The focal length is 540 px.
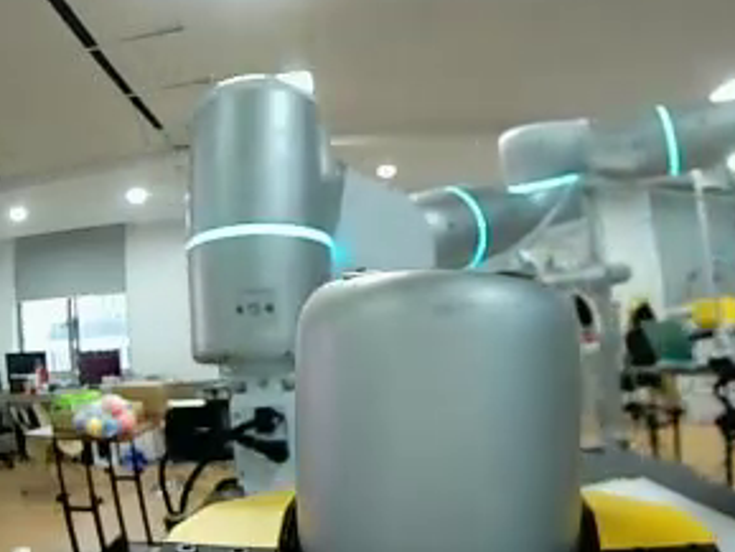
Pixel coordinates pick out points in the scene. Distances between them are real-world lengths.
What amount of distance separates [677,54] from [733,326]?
2.56 m

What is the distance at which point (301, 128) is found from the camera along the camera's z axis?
13.55 inches

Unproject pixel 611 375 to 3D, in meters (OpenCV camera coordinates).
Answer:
(1.111, 0.467, 2.270)

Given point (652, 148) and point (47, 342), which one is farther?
point (47, 342)

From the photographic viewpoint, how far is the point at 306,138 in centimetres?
34.7

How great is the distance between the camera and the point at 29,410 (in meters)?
4.28

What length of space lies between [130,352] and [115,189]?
169.2 cm

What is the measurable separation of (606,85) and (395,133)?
167.7 centimetres

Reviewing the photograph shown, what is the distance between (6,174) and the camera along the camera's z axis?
3.94m

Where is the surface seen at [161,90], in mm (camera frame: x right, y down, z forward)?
(-1345, -1156, 3122)

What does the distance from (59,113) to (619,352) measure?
366.9 cm

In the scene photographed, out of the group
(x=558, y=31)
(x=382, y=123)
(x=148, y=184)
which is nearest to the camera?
(x=558, y=31)

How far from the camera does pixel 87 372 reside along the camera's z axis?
512.2 centimetres

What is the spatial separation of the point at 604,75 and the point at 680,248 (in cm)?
272.6

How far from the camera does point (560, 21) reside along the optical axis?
8.736ft

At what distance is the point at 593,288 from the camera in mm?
2119

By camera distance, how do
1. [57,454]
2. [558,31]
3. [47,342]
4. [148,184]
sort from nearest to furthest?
[57,454], [558,31], [148,184], [47,342]

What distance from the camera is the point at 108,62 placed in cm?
263.8

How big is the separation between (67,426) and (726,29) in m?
4.11

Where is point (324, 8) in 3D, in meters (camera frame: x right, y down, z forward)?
(-0.255, -1.339, 2.485)

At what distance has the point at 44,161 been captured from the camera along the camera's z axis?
3845 mm

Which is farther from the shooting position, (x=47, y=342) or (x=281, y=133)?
(x=47, y=342)

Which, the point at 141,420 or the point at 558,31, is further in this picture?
the point at 558,31
